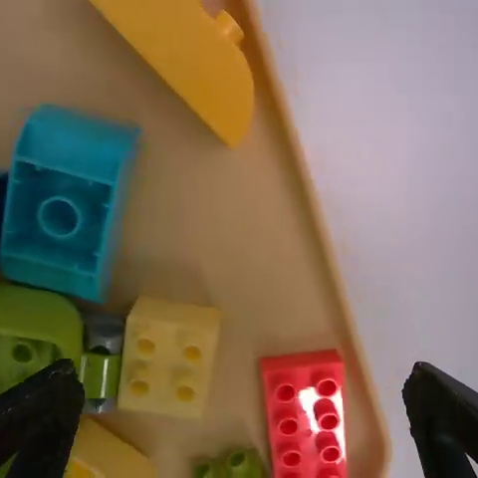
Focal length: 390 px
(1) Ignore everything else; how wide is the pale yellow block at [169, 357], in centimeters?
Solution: That'd be about 3.2 cm.
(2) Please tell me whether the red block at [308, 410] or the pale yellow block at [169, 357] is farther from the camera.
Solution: The red block is deeper.
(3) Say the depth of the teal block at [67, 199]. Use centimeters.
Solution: About 11.9 cm.
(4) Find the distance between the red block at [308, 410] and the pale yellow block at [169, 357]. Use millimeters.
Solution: Roughly 63 mm in a straight line.
